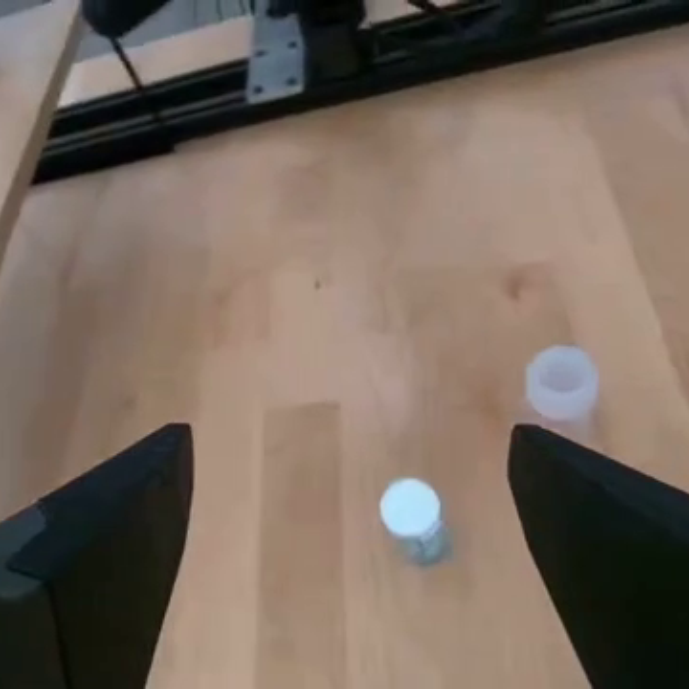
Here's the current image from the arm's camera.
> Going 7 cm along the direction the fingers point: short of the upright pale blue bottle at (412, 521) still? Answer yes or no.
Yes
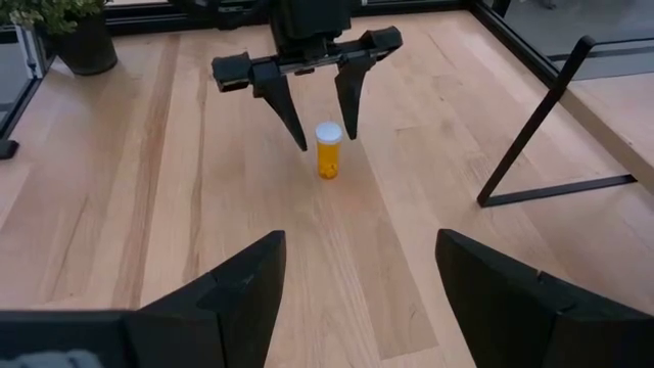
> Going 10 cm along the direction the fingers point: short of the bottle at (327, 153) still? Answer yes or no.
Yes
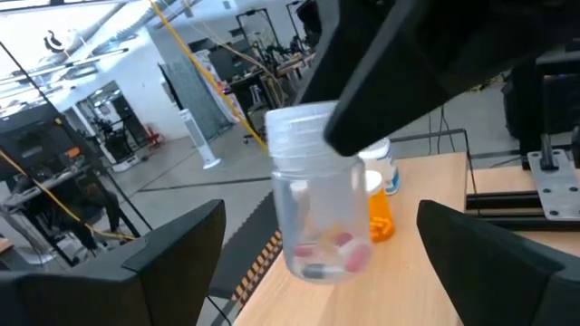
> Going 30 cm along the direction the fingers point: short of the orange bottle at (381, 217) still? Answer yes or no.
No
